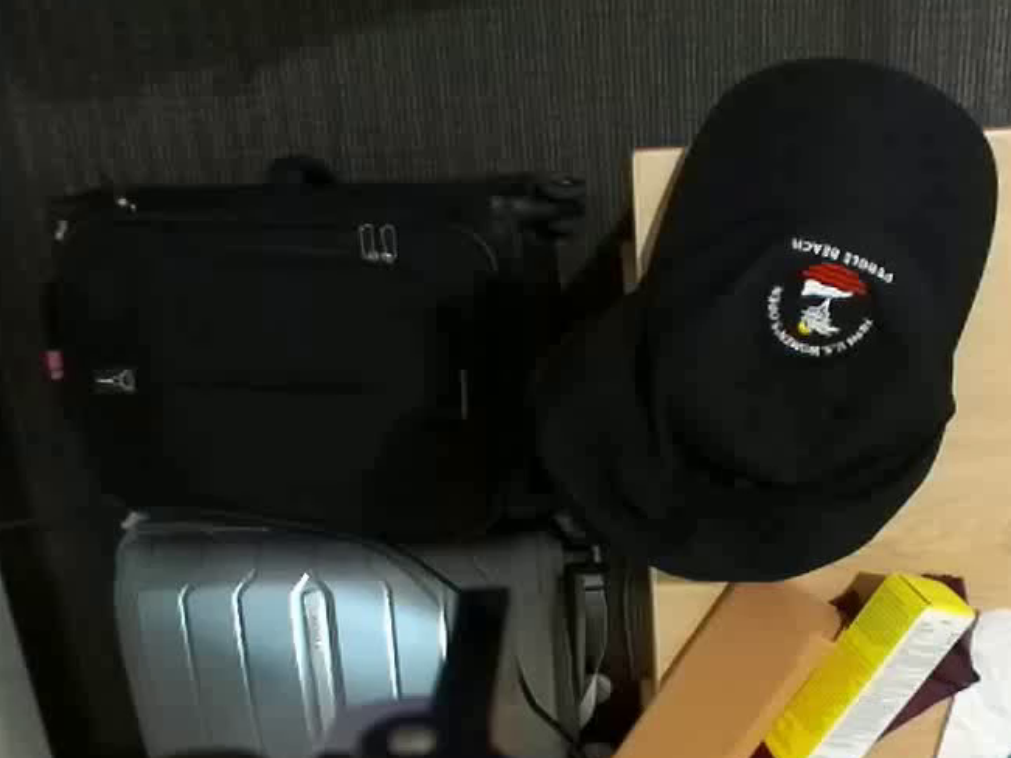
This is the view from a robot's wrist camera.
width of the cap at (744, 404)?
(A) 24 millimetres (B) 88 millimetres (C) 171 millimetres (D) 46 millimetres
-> (C)
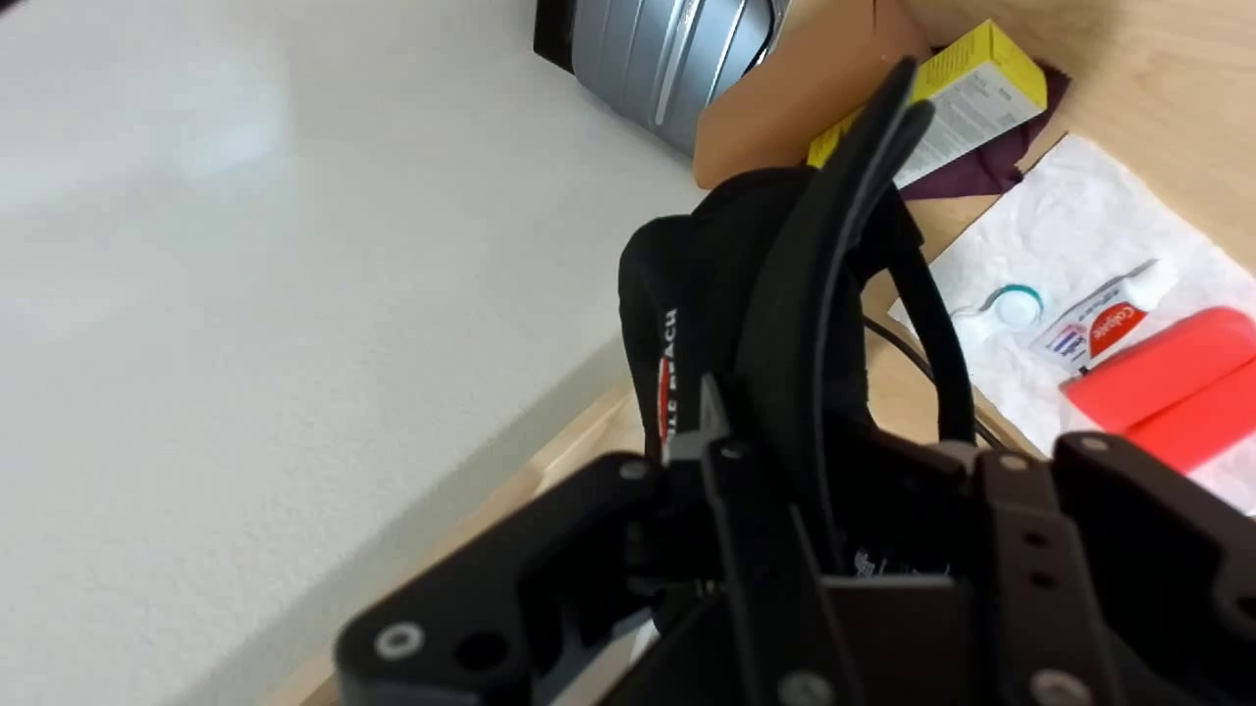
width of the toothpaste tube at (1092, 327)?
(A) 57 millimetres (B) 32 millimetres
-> (B)
